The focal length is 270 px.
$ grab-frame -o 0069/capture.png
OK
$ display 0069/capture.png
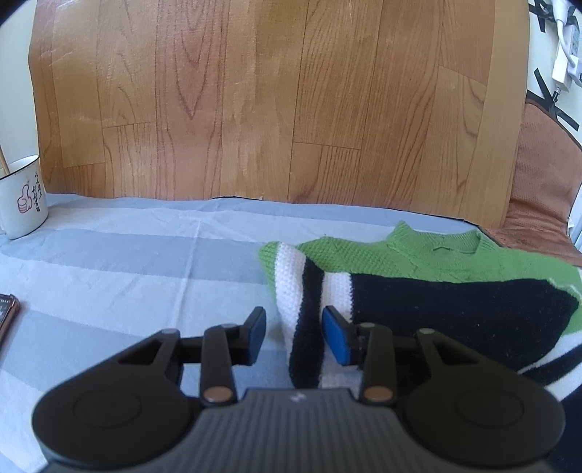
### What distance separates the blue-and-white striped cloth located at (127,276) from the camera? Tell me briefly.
Depth: 0.186 meters.

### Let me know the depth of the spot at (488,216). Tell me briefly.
Depth: 0.355 meters.

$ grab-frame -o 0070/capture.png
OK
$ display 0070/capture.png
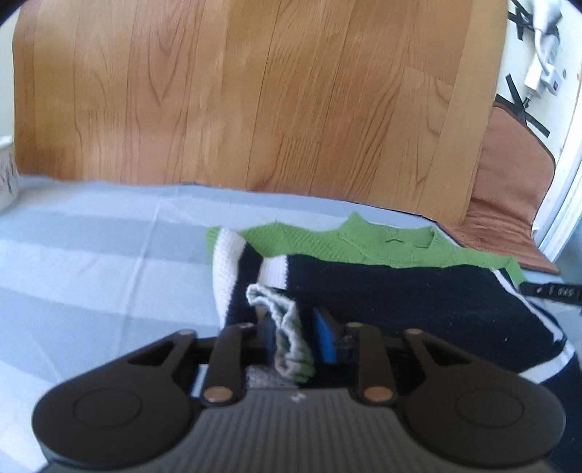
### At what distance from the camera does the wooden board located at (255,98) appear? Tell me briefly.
I'd estimate 0.286 meters.

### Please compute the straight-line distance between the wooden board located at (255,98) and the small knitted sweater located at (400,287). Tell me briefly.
That's roughly 0.265 meters.

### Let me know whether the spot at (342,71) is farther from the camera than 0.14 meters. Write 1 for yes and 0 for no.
1

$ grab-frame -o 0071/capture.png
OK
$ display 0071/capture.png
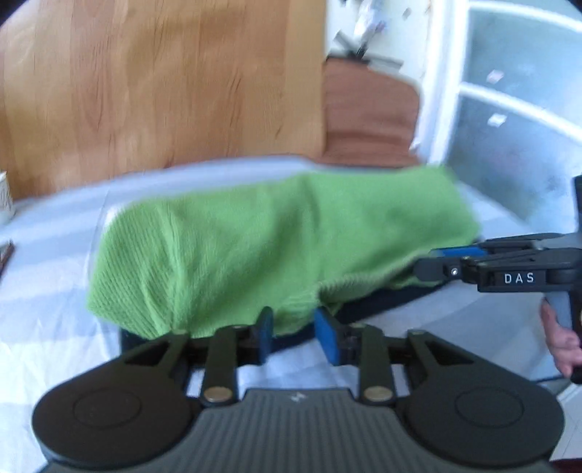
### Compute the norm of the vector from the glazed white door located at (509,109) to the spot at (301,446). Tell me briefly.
~0.755 meters

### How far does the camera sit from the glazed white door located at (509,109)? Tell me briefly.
Maybe 0.439 meters.

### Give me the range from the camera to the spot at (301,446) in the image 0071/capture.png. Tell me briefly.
About 0.043 meters from the camera.

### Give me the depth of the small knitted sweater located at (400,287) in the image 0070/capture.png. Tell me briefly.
Somewhere near 0.201 meters.

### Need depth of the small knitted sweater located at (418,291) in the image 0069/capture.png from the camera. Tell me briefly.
0.183 meters or so.

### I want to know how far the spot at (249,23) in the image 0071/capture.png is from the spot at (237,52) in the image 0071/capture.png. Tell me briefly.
My estimate is 0.070 meters.

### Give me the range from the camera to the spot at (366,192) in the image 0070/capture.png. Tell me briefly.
Maybe 0.378 meters.

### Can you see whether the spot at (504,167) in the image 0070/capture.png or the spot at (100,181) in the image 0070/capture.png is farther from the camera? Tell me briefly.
That's the spot at (504,167) in the image 0070/capture.png.

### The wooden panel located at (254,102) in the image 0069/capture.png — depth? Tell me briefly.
It's about 0.279 meters away.

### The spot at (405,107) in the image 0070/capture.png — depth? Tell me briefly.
The depth is 0.311 meters.

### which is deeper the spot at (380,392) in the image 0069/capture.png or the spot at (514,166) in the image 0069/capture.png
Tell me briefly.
The spot at (514,166) in the image 0069/capture.png lies farther out.

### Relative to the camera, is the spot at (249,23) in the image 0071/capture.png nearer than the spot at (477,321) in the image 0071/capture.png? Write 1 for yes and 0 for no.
0

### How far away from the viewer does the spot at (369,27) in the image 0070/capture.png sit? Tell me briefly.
Approximately 0.242 meters.

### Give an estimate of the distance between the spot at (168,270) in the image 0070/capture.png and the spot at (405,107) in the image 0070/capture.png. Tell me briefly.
roughly 0.344 meters

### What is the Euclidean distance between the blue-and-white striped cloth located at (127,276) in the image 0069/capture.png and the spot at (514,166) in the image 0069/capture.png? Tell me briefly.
~0.529 meters

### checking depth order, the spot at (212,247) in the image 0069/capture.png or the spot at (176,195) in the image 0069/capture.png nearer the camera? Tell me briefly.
Pretty sure it's the spot at (212,247) in the image 0069/capture.png.

